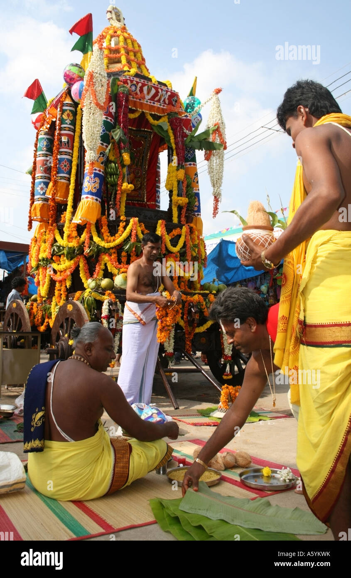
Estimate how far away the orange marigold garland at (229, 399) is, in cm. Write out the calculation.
Opposite edges: (231, 385), (225, 412)
Physical span ≈ 35.9 cm
Span in the image = √((231 − 225)² + (412 − 385)²) = 28 px
Focal length ≈ 450 px
Distance from the camera = focal length × physical span ÷ span in the image = 450 × 35.9 ÷ 28 = 577.0 cm
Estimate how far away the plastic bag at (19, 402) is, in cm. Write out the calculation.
Opposite edges: (23, 389), (22, 415)
Physical span ≈ 31.9 cm
Span in the image = √((23 − 22)² + (415 − 389)²) = 26 px
Distance from the camera = focal length × physical span ÷ span in the image = 450 × 31.9 ÷ 26 = 552.1 cm
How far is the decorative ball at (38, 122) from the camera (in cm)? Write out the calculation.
Opposite edges: (38, 113), (36, 130)
Physical span ≈ 32.4 cm
Span in the image = √((38 − 36)² + (130 − 113)²) = 17 px
Distance from the camera = focal length × physical span ÷ span in the image = 450 × 32.4 ÷ 17 = 857.6 cm
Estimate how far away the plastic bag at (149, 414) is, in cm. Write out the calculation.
Opposite edges: (133, 409), (170, 417)
Physical span ≈ 33.0 cm
Span in the image = √((170 − 133)² + (417 − 409)²) = 38 px
Distance from the camera = focal length × physical span ÷ span in the image = 450 × 33.0 ÷ 38 = 390.8 cm
